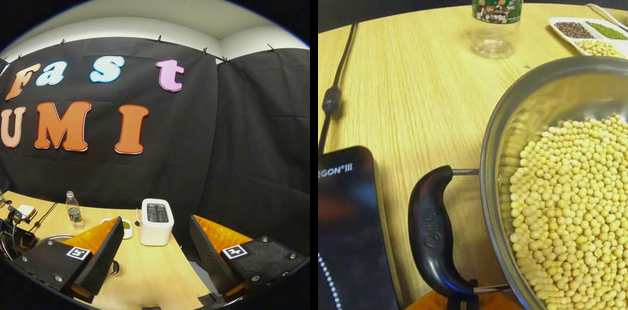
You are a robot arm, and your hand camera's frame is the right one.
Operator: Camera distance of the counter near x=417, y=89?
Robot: Depth: 274 mm.
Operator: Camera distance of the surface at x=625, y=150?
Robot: Depth: 212 mm.
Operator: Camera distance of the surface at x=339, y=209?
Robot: Depth: 142 mm.
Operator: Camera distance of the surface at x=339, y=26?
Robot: Depth: 409 mm.
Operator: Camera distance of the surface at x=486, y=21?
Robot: Depth: 273 mm.
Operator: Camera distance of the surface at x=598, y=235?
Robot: Depth: 169 mm.
